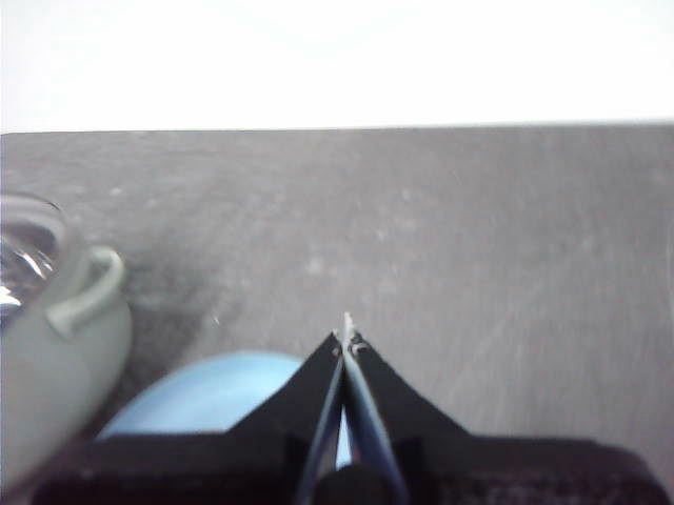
Query: what is distance between point (434, 135) and point (558, 288)
In inches, please.
Result: 13.6 inches
Query: From where the camera is, is point (15, 185) the more distant one compared to point (178, 346)? Return a boolean.
Result: True
Query: depth of point (42, 34)
In inches, please.
Result: 30.7 inches
Query: Calculate the distance from point (15, 185) to point (42, 34). In inches, please.
Result: 10.2 inches
Query: Looking at this photo, would you say point (434, 135) is nearer to the camera than point (352, 278)? Return a boolean.
Result: False
Query: Estimate the true distance between point (130, 141) and point (178, 346). In inches, please.
Result: 20.9 inches
Query: How far back is point (130, 141) relative to point (558, 288), as seen by the camera in inches?
Result: 15.7 inches
